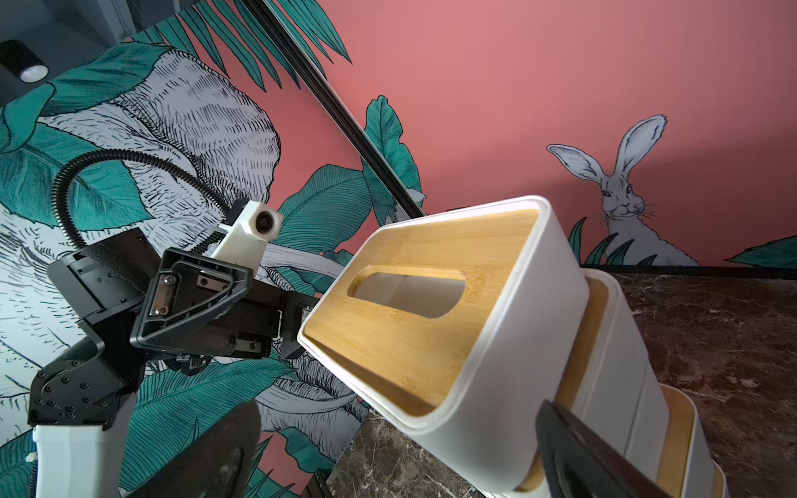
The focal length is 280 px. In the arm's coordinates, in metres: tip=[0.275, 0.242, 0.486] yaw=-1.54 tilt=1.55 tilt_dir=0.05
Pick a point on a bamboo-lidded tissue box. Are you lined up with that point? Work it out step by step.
Bamboo-lidded tissue box: at (444, 322)
Where the gripper would land if it went straight down: (423, 440)
Error right in the image ≈ 0.019 m
Error up in the image ≈ 0.042 m
Image right, in the arm's axes = (cos(yaw), sin(yaw)) = (cos(-1.54), sin(-1.54)) = (0.031, -1.000)
Image up, in the arm's axes = (-sin(yaw), cos(yaw)) = (1.000, 0.031)
Move = error right · image right + error up · image up = 0.019 · (0.031, -1.000) + 0.042 · (1.000, 0.031) = (0.043, -0.018) m
Target = tip + move = (0.275, 0.242) + (0.043, -0.018) = (0.318, 0.224) m
Length of the move = √(0.043² + (-0.018)²) = 0.047 m
Lined up (within 0.02 m)? 0.047 ≥ 0.02, so no
